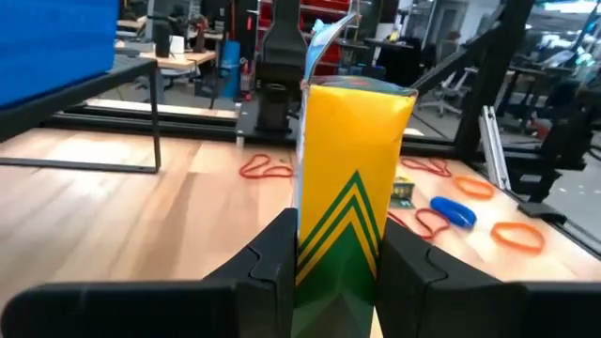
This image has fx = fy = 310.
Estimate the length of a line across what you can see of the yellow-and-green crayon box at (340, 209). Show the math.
Physical size ≈ 2.3 cm
Endpoints: (296, 200), (385, 218)
Size in pixels = √((385 − 296)² + (218 − 200)²) = 91 px
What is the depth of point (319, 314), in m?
0.083
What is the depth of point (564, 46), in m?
3.871
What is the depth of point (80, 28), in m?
0.185
